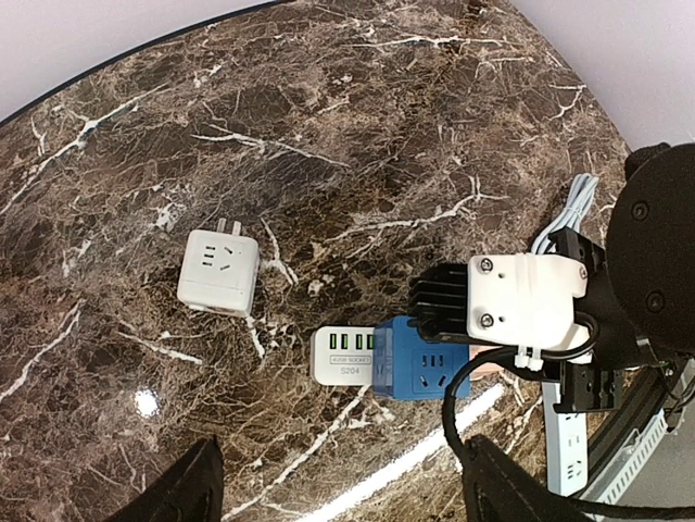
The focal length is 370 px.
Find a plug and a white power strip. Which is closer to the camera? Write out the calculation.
Plug: at (218, 276), depth ≈ 27.1 cm
White power strip: at (341, 348), depth ≈ 30.0 cm
Depths: 27.1 < 30.0
Answer: plug
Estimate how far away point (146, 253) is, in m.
0.320
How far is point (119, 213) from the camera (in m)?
0.324
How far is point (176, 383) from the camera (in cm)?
29.6
